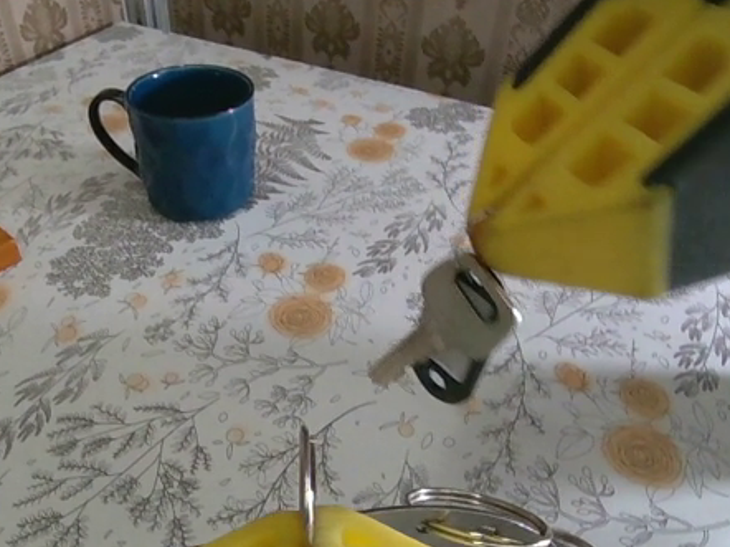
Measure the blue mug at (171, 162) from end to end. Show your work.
Physical size: about 11.1 cm
Edge pixels: (171, 68), (171, 218)
Size in pixels = 218 - 68 = 150 px
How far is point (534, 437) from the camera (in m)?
0.336
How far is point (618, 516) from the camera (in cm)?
30.3
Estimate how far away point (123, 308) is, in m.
0.406
